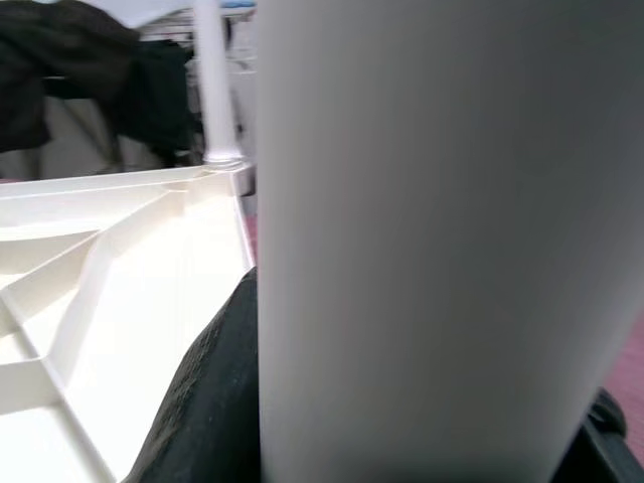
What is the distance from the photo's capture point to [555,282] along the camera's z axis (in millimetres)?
62

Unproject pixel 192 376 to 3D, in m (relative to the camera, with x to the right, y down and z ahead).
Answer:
(-0.021, 0.022, 0.064)

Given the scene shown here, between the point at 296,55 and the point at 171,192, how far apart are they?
38.4 centimetres

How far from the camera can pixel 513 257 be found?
0.061 meters

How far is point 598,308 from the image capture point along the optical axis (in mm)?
65

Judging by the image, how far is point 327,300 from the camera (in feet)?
0.221

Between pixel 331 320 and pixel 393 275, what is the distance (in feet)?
0.044

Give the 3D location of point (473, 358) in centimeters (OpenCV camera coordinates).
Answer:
(2.4, 2.0, 6.5)

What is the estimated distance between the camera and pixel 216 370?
6.5 cm

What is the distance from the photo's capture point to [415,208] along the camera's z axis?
0.060m

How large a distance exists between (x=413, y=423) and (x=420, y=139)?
4.7cm

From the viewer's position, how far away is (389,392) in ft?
0.224

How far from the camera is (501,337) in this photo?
0.064m

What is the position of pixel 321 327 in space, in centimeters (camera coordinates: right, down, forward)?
(0.0, 1.5, 6.8)

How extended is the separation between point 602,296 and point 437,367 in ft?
0.093

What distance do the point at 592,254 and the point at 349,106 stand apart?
1.69 inches

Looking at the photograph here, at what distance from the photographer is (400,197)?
61 mm

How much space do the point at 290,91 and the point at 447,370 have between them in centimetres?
5.2
